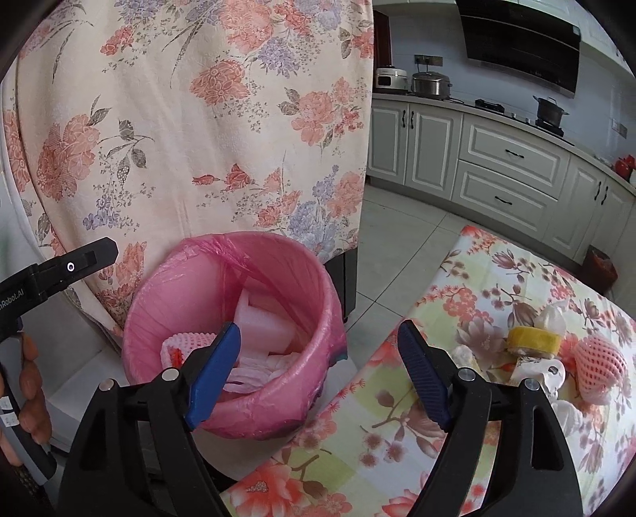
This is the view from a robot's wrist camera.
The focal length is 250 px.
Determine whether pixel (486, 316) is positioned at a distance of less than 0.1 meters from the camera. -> No.
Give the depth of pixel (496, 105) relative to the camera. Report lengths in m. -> That's 1.036 meters.
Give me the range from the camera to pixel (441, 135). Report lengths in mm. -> Around 1291 millimeters.
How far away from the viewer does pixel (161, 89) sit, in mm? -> I'd estimate 209 millimeters.
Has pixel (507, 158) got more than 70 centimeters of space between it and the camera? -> Yes.
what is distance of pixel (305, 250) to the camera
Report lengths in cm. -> I'd say 27.4 centimeters.
